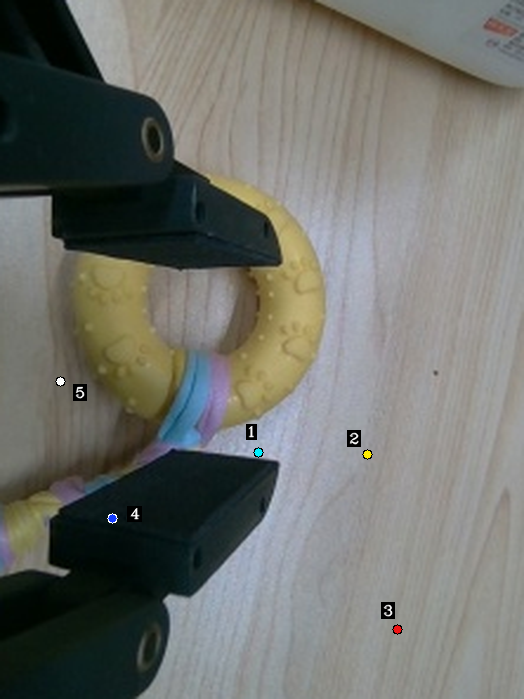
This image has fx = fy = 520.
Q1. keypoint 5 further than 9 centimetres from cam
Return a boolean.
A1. true

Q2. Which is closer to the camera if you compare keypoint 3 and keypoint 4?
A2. keypoint 4

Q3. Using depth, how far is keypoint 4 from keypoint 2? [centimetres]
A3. 10.7 centimetres

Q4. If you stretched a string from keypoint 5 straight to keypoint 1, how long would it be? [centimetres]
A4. 6.1 centimetres

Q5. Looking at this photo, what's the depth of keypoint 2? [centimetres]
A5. 17.0 centimetres

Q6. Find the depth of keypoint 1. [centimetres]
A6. 15.8 centimetres

